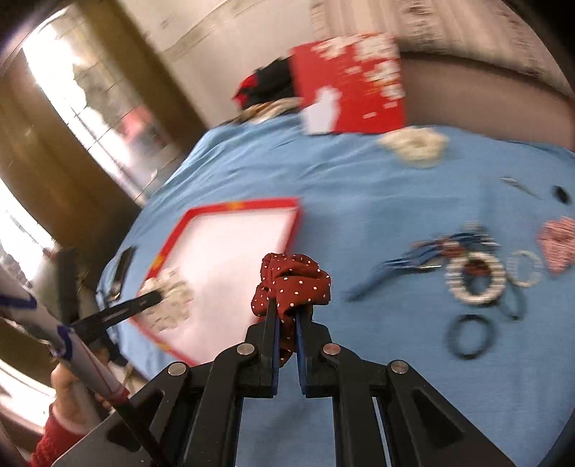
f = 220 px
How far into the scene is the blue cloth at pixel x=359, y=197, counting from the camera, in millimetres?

309 millimetres, roughly.

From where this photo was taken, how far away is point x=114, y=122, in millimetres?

I'd estimate 667 millimetres.

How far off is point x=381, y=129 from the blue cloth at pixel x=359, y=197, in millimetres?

About 212 millimetres.

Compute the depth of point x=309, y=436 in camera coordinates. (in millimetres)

Roughly 159 millimetres.

